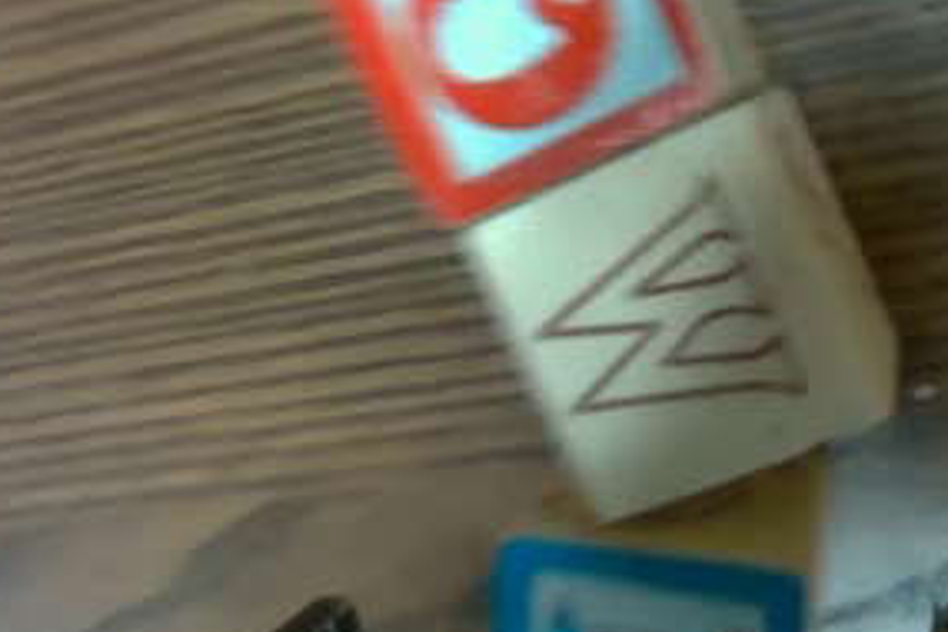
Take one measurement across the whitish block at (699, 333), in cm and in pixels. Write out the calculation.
Real size ≈ 3.0 cm
Edge pixels: (623, 160), (759, 467)
Size in the image = √((759 − 623)² + (467 − 160)²) = 336 px
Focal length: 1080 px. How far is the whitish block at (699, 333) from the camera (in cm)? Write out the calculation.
Distance = focal length × real size / size in the image = 1080 × 3.0 / 336 = 9.6 cm
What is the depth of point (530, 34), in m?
0.093
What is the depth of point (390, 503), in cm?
14.0
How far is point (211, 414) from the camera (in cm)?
14.4
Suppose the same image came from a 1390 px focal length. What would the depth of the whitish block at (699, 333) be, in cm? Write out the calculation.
Distance = focal length × real size / size in the image = 1390 × 3.0 / 336 = 12.4 cm
